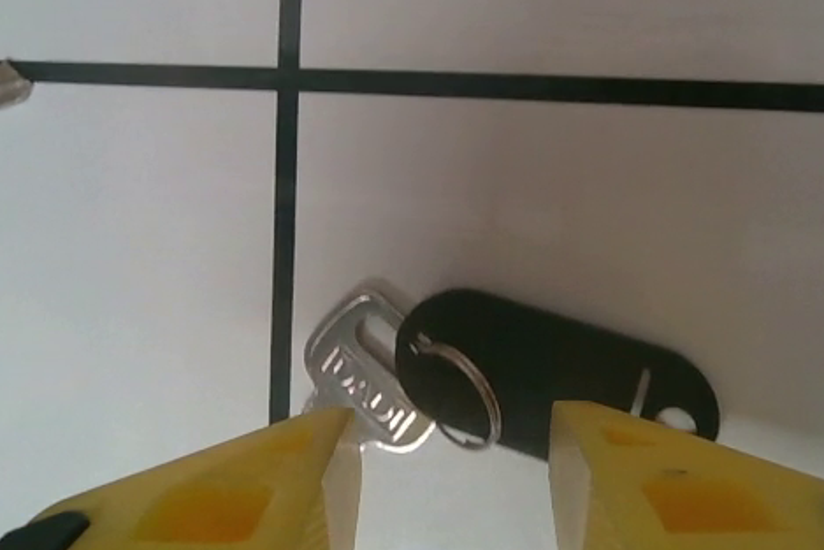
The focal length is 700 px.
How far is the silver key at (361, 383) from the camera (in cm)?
11.5
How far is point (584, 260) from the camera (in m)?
0.10
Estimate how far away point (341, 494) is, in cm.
8.1
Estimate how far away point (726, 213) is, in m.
0.10
